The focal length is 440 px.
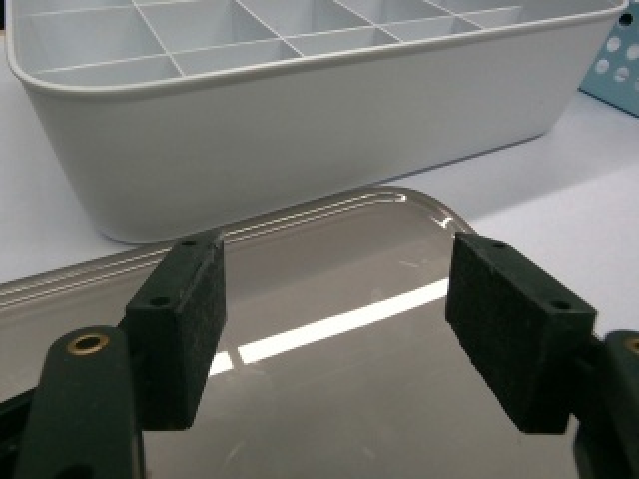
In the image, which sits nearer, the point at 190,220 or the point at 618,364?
the point at 618,364

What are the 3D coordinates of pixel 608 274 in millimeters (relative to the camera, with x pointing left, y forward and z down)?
(-134, 208, 16)

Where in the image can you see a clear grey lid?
(342,330)

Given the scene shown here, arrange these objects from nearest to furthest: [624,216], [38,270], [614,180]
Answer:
[38,270]
[624,216]
[614,180]

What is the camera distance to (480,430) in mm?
148

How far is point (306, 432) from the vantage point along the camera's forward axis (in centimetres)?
14.2

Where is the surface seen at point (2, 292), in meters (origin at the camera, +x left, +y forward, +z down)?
(0.129, 0.168, 0.022)

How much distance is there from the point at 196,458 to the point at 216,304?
6.9cm

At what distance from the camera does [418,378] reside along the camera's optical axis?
159mm

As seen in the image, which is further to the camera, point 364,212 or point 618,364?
point 364,212

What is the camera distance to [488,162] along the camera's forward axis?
10.44 inches

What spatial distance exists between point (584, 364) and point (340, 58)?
5.42 inches

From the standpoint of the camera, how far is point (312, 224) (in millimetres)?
212

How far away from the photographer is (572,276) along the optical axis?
0.204 meters

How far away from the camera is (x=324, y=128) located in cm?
19.1

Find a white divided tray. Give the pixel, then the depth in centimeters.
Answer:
(292, 110), 17.5 centimeters

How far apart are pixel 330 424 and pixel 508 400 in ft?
0.252

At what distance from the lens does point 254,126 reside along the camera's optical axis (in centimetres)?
17.2

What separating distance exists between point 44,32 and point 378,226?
0.738 feet
